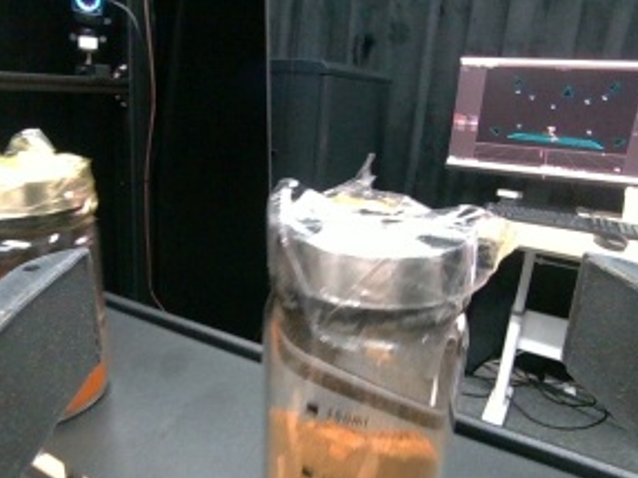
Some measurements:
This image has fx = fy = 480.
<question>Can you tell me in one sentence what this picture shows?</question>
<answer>Two clear containers with plastic-wrapped metallic lids and orange contents stand on a dark table between gripper fingers, with black curtains and a desk with a computer monitor behind them.</answer>
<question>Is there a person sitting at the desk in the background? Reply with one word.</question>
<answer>No</answer>
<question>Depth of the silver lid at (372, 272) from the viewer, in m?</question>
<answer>0.1 m.</answer>
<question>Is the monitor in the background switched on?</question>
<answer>Yes, the monitor is on and showing an image.</answer>
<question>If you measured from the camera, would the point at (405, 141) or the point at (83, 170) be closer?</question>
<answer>The point at (83, 170).</answer>
